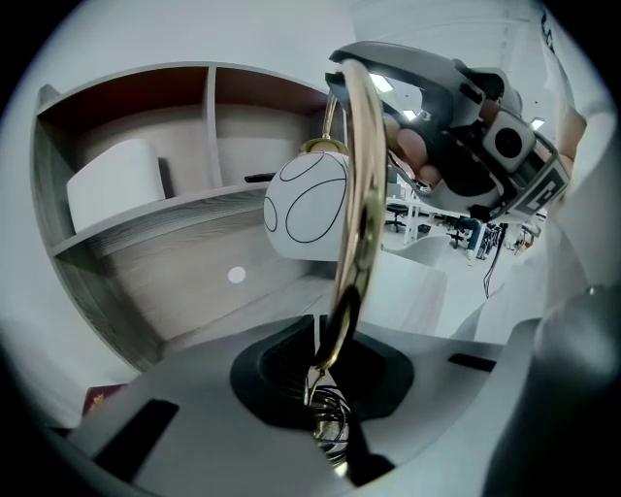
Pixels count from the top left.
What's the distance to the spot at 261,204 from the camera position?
38.7 centimetres
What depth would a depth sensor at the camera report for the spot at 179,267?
28.1 centimetres
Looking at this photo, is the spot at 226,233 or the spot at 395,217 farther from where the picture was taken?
the spot at 395,217
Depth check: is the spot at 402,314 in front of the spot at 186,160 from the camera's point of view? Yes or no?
no
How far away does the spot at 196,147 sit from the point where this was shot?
17.0 centimetres
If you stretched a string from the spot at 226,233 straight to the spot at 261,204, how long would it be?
12.3 centimetres
